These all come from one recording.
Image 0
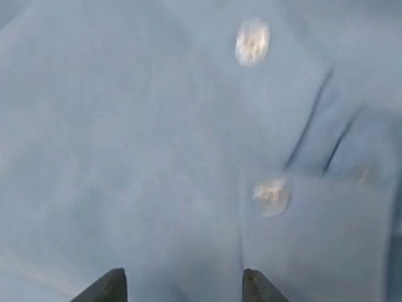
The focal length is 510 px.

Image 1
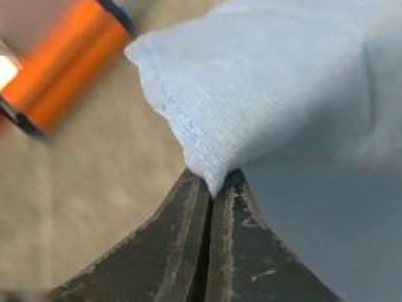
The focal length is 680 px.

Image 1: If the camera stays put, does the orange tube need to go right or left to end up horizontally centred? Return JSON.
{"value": "right"}
